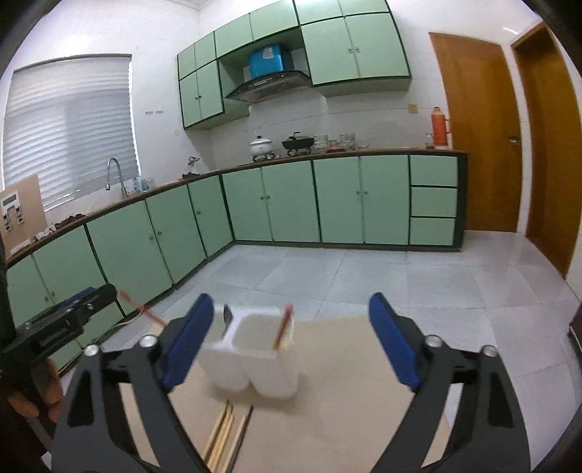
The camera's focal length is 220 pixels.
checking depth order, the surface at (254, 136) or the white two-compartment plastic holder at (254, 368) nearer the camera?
white two-compartment plastic holder at (254, 368)
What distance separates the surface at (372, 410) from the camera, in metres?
0.22
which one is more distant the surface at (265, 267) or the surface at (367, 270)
surface at (265, 267)
